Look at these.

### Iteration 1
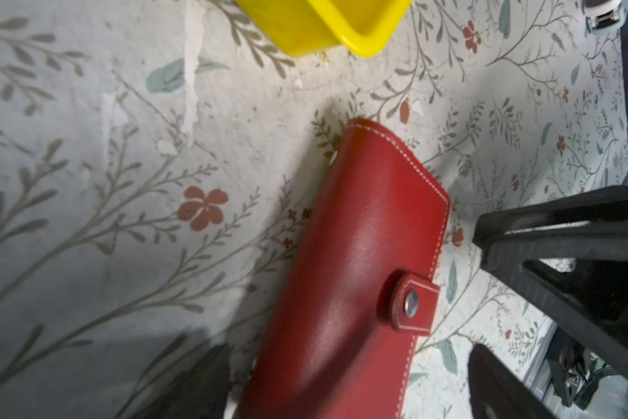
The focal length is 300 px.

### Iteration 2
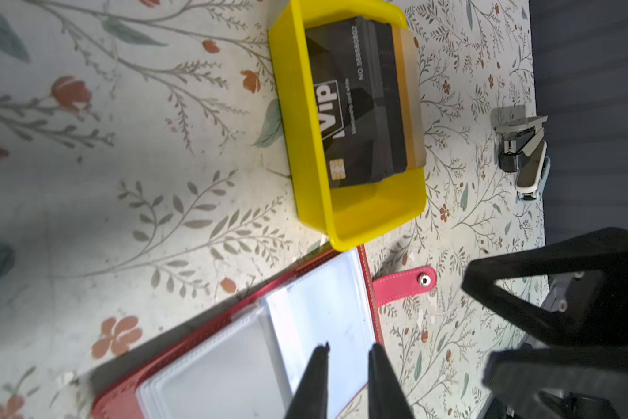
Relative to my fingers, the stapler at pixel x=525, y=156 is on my right.
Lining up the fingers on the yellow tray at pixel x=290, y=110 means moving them 3.0 centimeters left and 5.2 centimeters up.

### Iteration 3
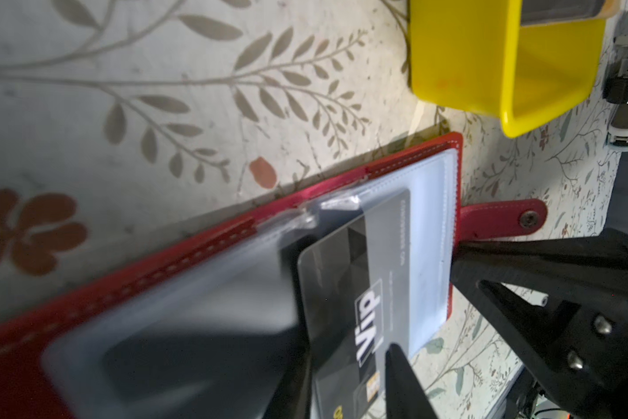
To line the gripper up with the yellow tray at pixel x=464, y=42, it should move 3.5 centimeters right and 8.5 centimeters up.
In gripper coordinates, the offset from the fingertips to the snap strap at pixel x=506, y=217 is 8.1 centimeters right, 1.0 centimeters up and 6.7 centimeters forward.
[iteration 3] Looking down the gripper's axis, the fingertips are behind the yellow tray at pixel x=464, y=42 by 3.5 centimeters.
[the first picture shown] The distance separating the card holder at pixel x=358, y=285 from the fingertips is 2.2 centimeters.
